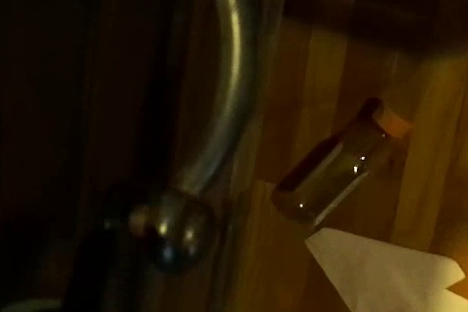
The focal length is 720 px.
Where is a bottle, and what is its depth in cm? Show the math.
Pixel: (355, 150)
Endpoints: (284, 215), (395, 114)
Size in the image = √((395 - 284)² + (215 - 114)²) = 150 px
Real size ≈ 20.7 cm
Depth = focal length × real size / size in the image = 720 × 20.7 / 150 = 99.4 cm
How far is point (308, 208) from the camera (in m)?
0.97
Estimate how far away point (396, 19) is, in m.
0.91
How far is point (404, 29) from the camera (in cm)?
91.2
